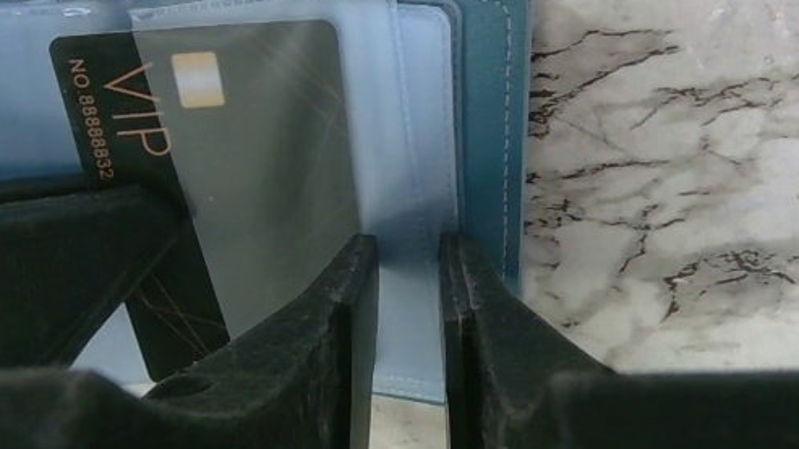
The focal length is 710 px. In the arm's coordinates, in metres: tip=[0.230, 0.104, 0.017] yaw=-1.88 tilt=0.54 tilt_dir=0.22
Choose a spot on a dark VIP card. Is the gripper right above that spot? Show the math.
Dark VIP card: pixel (206, 107)
Where the gripper would land: (412, 245)
Gap right in the picture ~ -0.040 m
Gap up in the picture ~ 0.030 m
Picture right, in the arm's axes = (cos(yaw), sin(yaw)) = (cos(-1.88), sin(-1.88)) = (-0.304, -0.953)
Picture up, in the arm's axes = (-sin(yaw), cos(yaw)) = (0.953, -0.304)
Move = gap right * picture right + gap up * picture up = -0.040 * (-0.304, -0.953) + 0.030 * (0.953, -0.304) = (0.041, 0.029) m
New position = tip + move = (0.230, 0.104) + (0.041, 0.029) = (0.271, 0.133) m
Length of the move = sqrt(0.041**2 + 0.029**2) = 0.050 m
Lined up (within 0.02 m)? 0.050 >= 0.02, so no
